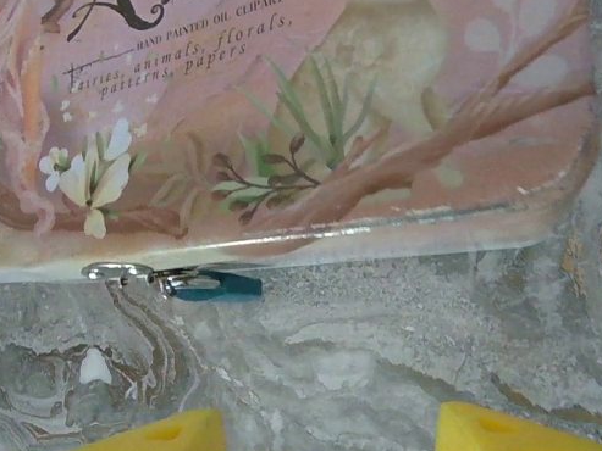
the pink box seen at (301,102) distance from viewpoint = 4.3 inches.
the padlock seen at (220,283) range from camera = 6.6 inches.
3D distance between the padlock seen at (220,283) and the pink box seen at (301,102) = 3.2 inches.
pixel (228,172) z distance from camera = 4.5 inches.
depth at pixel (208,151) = 4.7 inches.
